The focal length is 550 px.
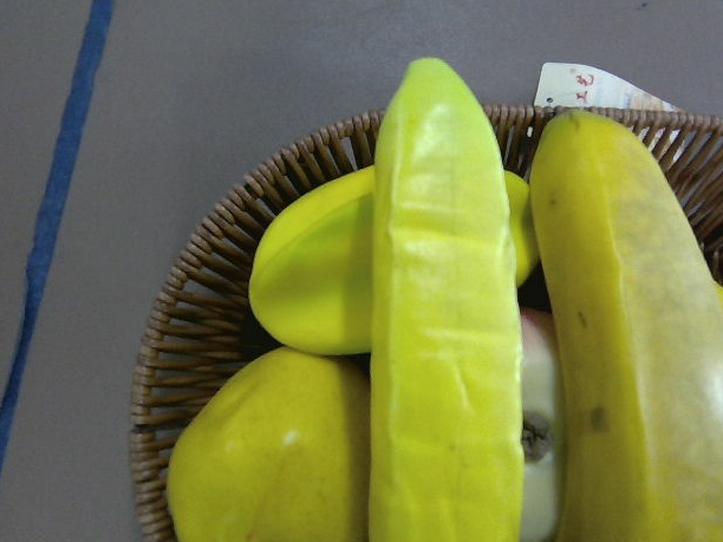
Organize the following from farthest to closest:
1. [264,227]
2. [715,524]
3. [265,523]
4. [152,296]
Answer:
1. [152,296]
2. [264,227]
3. [265,523]
4. [715,524]

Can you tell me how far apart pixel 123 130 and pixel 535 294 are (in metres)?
0.184

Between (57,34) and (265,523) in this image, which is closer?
(265,523)

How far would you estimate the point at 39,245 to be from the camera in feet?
0.756

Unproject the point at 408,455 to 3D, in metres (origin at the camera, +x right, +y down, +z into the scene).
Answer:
(0.011, 0.042, 0.123)

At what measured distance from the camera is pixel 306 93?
0.244m

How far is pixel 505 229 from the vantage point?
0.137 metres

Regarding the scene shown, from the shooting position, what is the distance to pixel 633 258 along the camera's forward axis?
0.145 m

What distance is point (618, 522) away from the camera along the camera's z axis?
12.9cm

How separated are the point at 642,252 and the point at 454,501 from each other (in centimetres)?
8.1

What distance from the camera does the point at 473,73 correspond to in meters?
0.251

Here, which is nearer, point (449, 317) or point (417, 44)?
point (449, 317)

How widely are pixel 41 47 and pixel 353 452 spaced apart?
0.219 m

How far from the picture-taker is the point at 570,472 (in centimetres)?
14.8

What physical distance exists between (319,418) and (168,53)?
17.8 cm

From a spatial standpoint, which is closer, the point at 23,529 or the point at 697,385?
the point at 697,385

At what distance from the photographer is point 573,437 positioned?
0.148m

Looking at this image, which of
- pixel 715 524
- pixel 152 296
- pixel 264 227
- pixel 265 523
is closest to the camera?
pixel 715 524

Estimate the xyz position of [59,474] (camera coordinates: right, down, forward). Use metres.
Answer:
(-0.124, 0.084, 0.223)

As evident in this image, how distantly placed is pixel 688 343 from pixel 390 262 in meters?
0.077

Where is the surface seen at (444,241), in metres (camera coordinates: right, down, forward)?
(0.020, -0.007, 0.133)

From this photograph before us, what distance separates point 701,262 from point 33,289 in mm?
244

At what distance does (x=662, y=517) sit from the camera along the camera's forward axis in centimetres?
12.5
